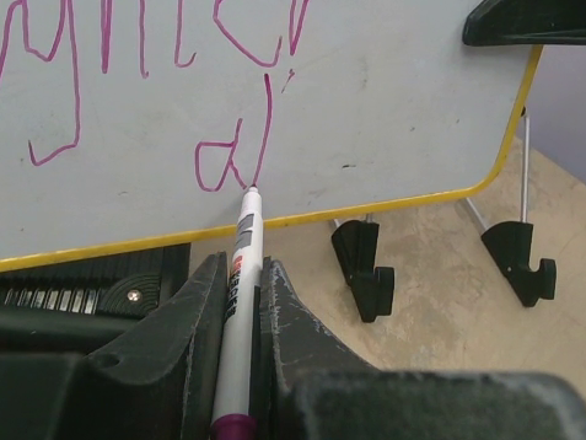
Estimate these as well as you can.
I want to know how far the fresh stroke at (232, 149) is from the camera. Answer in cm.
Its depth is about 19.4 cm.
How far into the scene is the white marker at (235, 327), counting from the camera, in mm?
Looks like 111 mm.
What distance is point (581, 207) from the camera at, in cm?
That's 52.0 cm.
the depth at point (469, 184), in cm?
About 25.9 cm from the camera.
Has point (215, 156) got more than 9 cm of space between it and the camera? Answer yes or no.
yes
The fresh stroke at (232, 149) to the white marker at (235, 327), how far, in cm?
Just about 9.9 cm.
